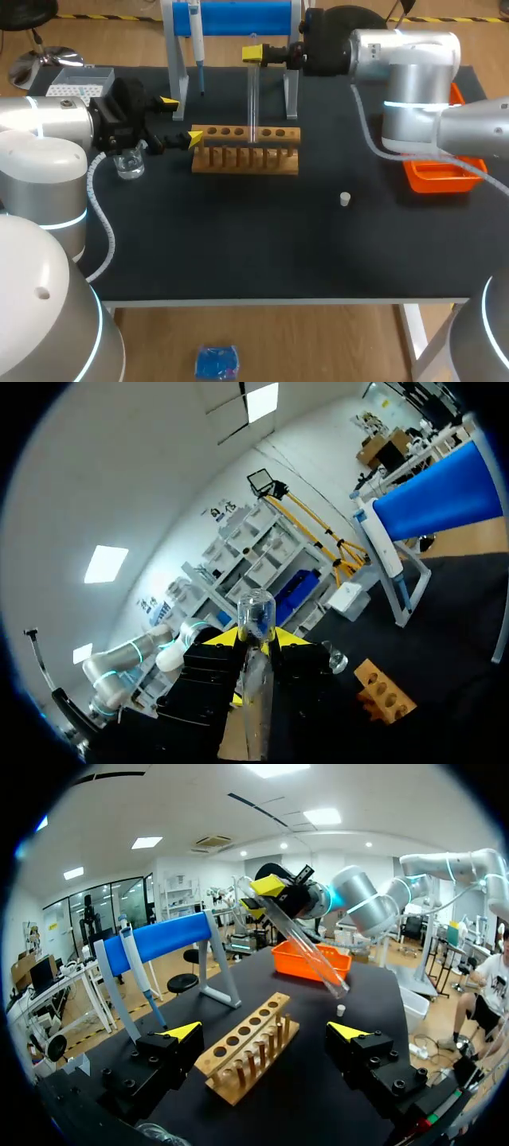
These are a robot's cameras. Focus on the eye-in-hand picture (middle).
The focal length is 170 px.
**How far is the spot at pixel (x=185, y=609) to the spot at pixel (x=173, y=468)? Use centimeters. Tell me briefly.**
distance from the spot at pixel (x=185, y=609) to the spot at pixel (x=173, y=468) is roughly 173.3 cm

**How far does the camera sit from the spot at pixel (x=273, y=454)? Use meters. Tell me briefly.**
Seen from the camera, the spot at pixel (x=273, y=454) lies at a depth of 2.319 m.

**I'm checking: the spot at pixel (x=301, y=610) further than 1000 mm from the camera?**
Yes.

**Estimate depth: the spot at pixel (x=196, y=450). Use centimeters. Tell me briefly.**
The distance between the lens and the spot at pixel (x=196, y=450) is 160.0 cm.

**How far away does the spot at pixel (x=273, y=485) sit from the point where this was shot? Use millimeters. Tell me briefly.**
In camera coordinates, the spot at pixel (x=273, y=485) has a depth of 1703 mm.

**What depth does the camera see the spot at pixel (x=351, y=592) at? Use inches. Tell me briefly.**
The camera sees the spot at pixel (x=351, y=592) at a depth of 18.4 in.

